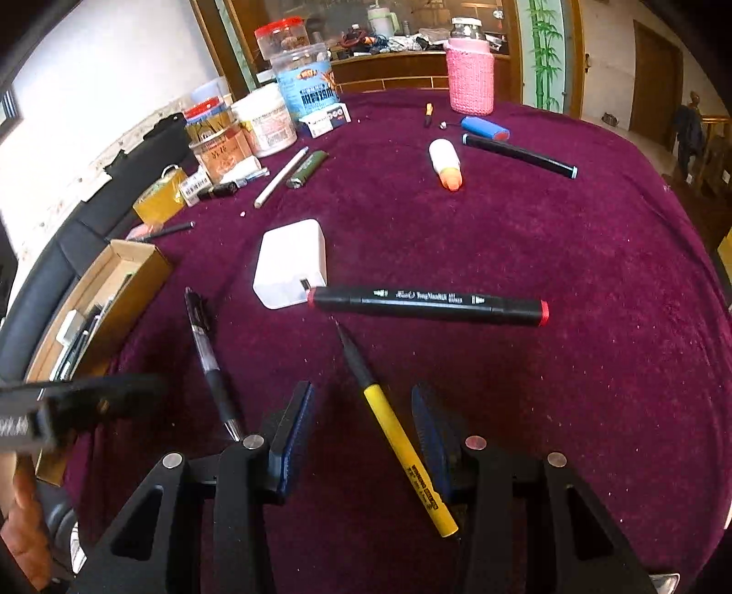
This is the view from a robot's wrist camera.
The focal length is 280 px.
How far does the spot at (225, 270) sit from the spot at (304, 150)?
a: 5.3 centimeters
b: 14.2 centimeters
c: 8.7 centimeters
d: 23.1 centimeters
Answer:
d: 23.1 centimeters
Would you say the spot at (561, 214) is behind the spot at (435, 355), depth-wise, from the camera's view?
a: No
b: Yes
Answer:
b: Yes
Which one is more distant from the lens: the spot at (242, 135) or the spot at (318, 533)?
a: the spot at (318, 533)
b: the spot at (242, 135)
Answer:
b: the spot at (242, 135)
Along the camera's viewing axis, how much farther is the spot at (304, 150) than the spot at (309, 243)?
a: 16.2 centimeters
b: 34.3 centimeters
Answer:
a: 16.2 centimeters
Where along the depth axis is the spot at (225, 270), counting from the camera?
a: 13.2 centimeters
b: 23.1 centimeters
Answer:
b: 23.1 centimeters
